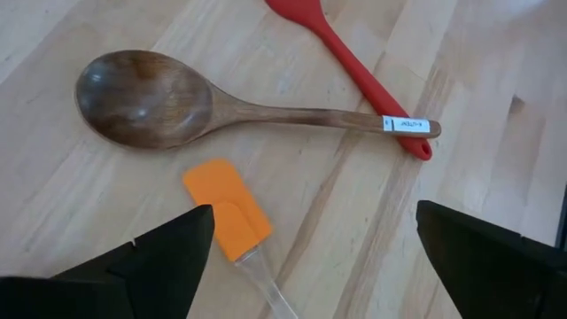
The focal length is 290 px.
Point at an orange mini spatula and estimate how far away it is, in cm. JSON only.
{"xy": [213, 182], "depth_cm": 17.3}
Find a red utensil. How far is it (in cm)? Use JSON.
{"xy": [310, 18], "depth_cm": 21.3}
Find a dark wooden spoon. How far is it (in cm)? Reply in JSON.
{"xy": [152, 105], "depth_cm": 15.0}
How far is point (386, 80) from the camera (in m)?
0.229
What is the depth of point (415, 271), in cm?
20.9
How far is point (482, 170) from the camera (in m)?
0.245
